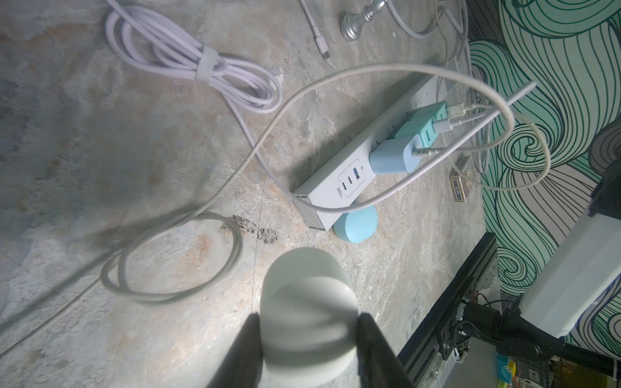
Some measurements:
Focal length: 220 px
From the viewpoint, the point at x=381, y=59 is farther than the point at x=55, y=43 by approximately 0.189 m.
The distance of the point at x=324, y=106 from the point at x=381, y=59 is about 0.143 m.
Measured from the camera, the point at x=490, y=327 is 0.405 m away.
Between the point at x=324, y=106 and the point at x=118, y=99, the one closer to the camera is the point at x=118, y=99.
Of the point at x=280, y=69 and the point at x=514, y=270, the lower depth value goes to the point at x=280, y=69.
